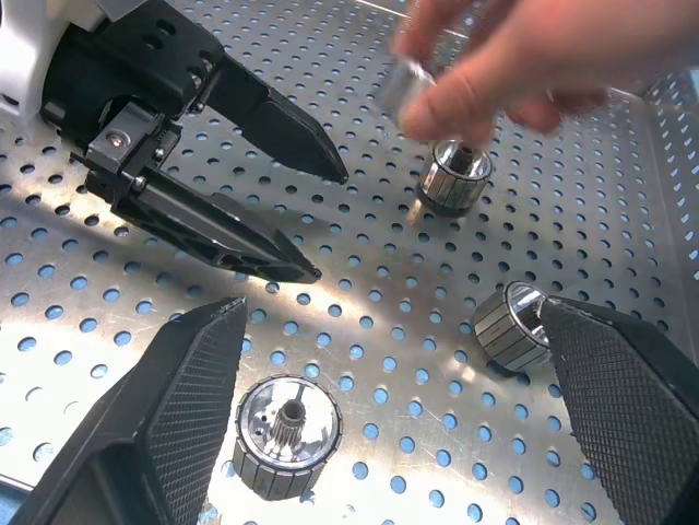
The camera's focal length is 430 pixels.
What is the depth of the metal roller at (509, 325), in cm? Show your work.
Actual size ≈ 3.8 cm
Edges: (508, 284), (512, 370)
Apparent size = √((512 - 508)² + (370 - 284)²) = 86 px
Depth = focal length × actual size / apparent size = 430 × 3.8 / 86 = 19.0 cm
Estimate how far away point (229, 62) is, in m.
0.17
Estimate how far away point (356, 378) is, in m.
0.18
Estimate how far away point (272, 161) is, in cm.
24.3
